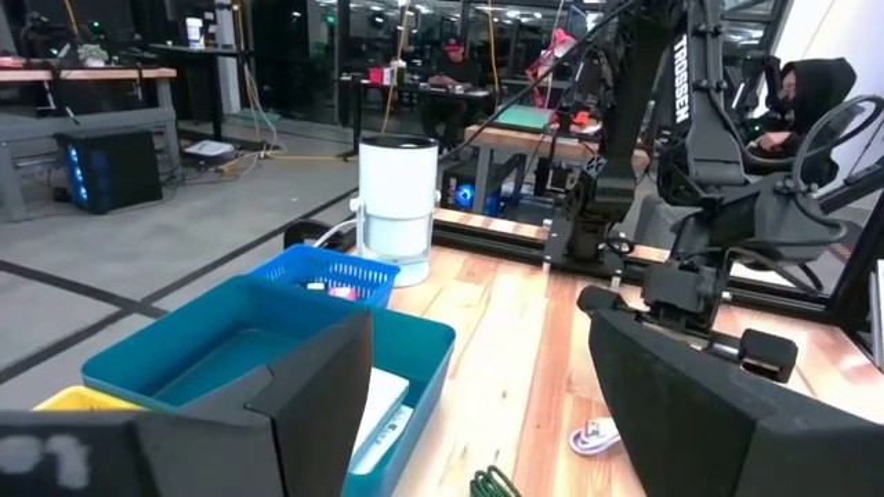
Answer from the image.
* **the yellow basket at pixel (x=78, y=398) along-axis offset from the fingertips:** 16 cm
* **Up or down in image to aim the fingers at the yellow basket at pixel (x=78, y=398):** down
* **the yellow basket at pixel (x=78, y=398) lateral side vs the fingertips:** left
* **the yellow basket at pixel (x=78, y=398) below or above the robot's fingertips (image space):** below
